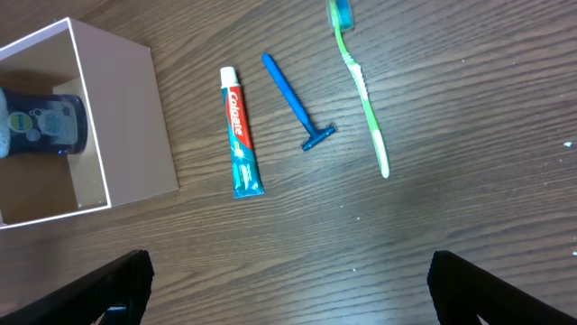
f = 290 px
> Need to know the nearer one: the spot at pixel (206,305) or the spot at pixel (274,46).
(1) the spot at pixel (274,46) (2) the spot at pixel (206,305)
(1) the spot at pixel (274,46)
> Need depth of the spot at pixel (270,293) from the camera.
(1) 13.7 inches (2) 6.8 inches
(1) 13.7 inches
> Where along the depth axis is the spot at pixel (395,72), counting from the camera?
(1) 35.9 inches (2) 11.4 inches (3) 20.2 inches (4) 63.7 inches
(2) 11.4 inches
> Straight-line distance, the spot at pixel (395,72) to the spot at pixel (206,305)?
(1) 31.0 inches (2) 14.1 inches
(2) 14.1 inches
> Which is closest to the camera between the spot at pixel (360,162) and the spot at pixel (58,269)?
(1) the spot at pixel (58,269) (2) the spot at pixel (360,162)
(2) the spot at pixel (360,162)
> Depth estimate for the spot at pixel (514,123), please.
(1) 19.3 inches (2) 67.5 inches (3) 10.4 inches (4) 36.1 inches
(3) 10.4 inches
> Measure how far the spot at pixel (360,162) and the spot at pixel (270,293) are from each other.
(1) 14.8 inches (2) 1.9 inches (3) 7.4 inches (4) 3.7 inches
(3) 7.4 inches
